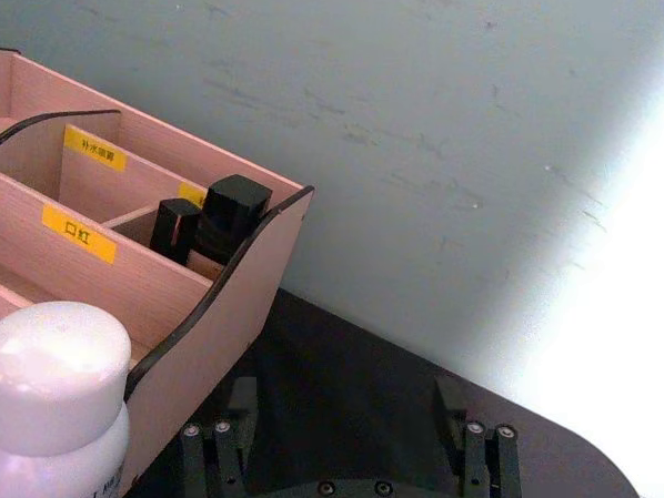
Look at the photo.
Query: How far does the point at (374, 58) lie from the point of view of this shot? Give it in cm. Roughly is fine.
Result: 36 cm
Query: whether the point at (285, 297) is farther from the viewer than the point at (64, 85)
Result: Yep
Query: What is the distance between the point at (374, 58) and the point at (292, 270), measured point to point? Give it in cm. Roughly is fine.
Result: 22 cm
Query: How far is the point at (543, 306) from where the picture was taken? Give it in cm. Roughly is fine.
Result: 40 cm
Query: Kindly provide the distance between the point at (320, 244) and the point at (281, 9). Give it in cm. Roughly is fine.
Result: 21 cm
